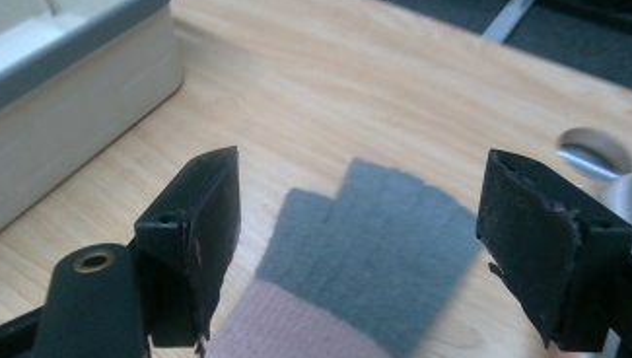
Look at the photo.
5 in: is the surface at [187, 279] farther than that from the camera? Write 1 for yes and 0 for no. 0
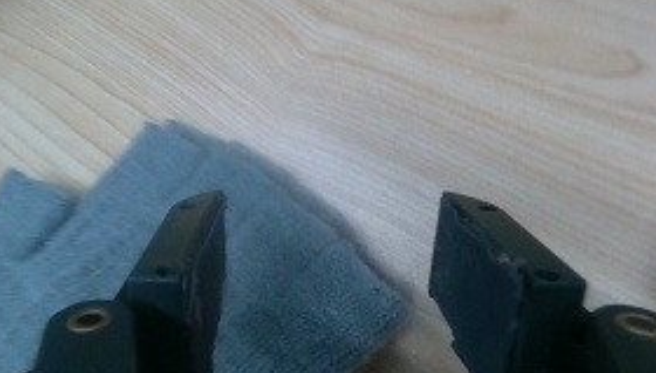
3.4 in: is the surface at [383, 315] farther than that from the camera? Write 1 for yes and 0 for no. 1
